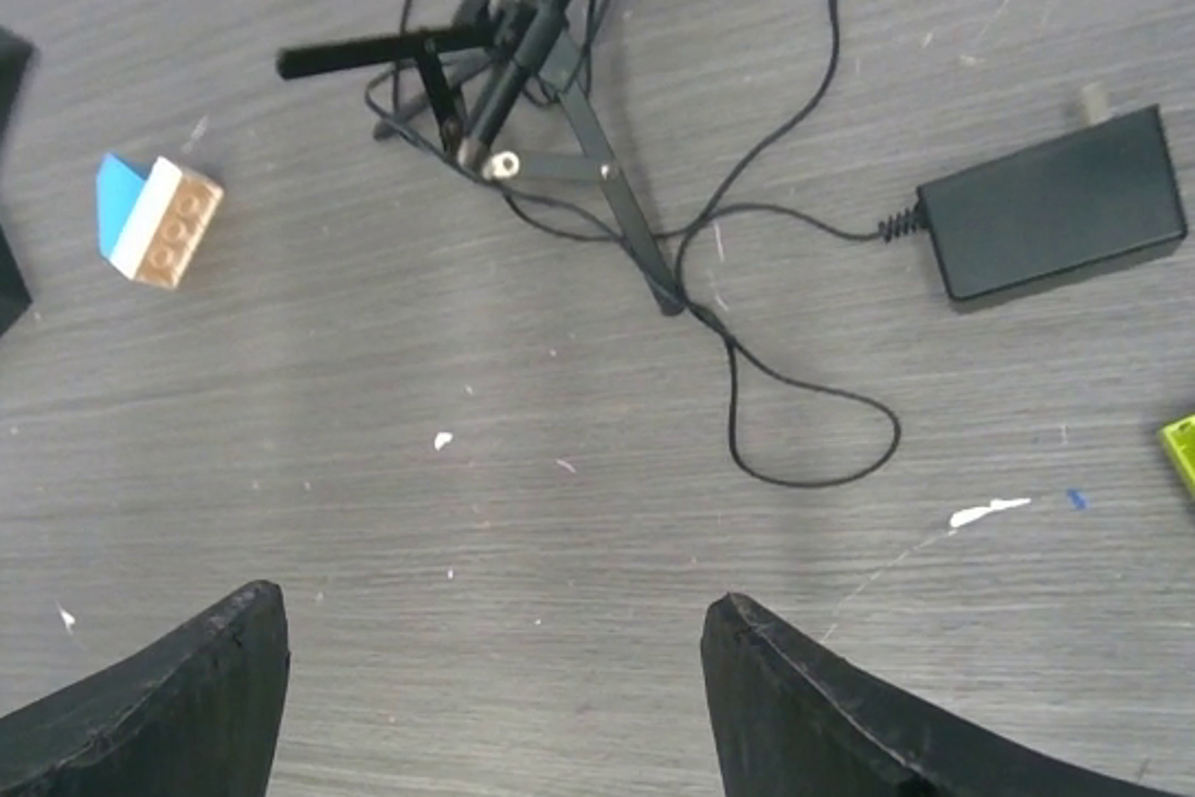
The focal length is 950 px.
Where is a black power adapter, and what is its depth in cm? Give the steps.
Location: (1055, 214)
Edges: (1032, 145), (1074, 279)
Size in the image = sqrt((1074 - 1032)**2 + (279 - 145)**2) = 140 px
Actual size ~ 4.7 cm
Depth = focal length * actual size / size in the image = 950 * 4.7 / 140 = 31.9 cm
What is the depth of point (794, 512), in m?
0.373
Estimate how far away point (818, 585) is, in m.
0.368
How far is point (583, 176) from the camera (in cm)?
37.9
